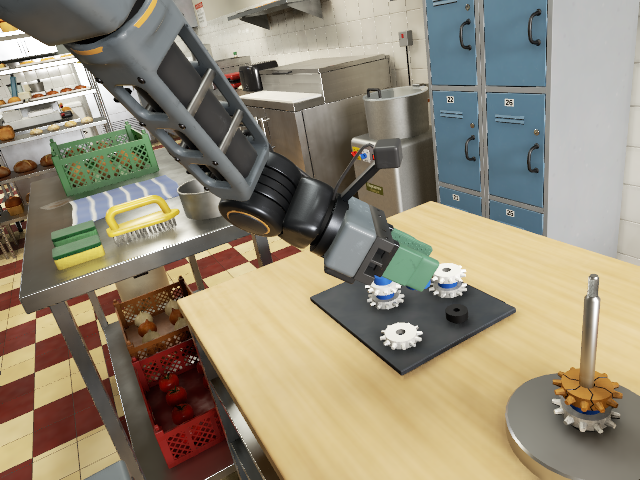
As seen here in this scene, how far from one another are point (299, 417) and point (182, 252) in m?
0.57

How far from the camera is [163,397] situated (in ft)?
5.29

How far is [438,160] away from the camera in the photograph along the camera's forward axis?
217.1cm

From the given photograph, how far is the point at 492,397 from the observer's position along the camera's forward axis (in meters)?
0.53

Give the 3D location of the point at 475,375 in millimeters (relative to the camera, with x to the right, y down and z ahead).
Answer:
(183, 160, 564)

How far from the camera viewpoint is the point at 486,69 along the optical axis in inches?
69.60

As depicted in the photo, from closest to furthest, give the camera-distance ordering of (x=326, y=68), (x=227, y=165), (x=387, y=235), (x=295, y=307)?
(x=227, y=165)
(x=387, y=235)
(x=295, y=307)
(x=326, y=68)

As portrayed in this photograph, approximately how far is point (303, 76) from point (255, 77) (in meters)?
0.79

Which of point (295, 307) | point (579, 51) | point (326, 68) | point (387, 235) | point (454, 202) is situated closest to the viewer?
point (387, 235)

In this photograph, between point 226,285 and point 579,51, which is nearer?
point 226,285

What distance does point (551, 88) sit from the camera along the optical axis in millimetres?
1569

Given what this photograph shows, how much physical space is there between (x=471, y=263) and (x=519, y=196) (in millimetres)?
1167

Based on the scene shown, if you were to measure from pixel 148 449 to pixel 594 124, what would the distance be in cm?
185.1

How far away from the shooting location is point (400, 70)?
2886 mm

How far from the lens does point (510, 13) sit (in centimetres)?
160.4

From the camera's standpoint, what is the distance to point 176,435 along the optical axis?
144.2 centimetres

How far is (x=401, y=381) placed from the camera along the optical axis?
57.6 cm

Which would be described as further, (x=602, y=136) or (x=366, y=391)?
(x=602, y=136)

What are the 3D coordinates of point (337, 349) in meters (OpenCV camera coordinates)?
(0.024, 0.150, 0.654)

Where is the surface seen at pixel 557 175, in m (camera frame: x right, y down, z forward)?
(0.849, -0.230, 1.711)

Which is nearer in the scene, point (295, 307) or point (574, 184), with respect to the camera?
point (295, 307)

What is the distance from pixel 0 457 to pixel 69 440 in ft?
0.83

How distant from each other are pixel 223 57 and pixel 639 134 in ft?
15.33
